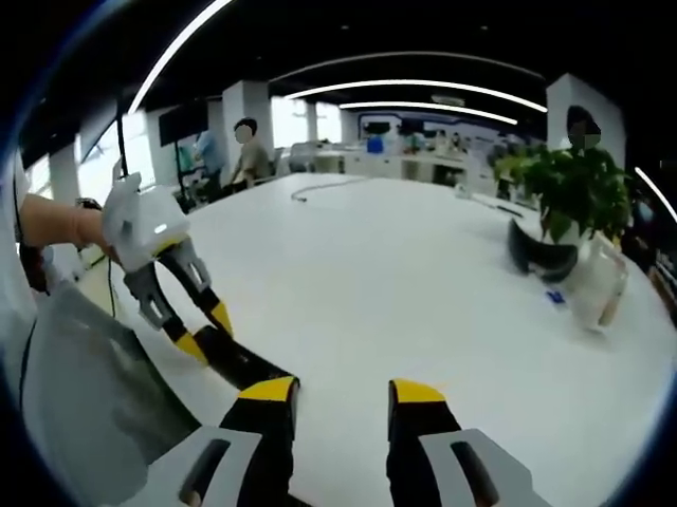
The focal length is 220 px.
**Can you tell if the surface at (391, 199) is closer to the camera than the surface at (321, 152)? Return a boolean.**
True

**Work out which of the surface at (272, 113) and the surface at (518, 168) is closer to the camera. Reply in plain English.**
The closer one is the surface at (518, 168).

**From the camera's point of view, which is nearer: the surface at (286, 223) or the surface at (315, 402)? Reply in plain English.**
The surface at (315, 402) is nearer the lens.

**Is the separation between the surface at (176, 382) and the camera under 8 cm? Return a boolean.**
False

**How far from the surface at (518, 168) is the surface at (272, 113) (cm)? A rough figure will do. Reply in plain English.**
Somewhere around 492 cm.

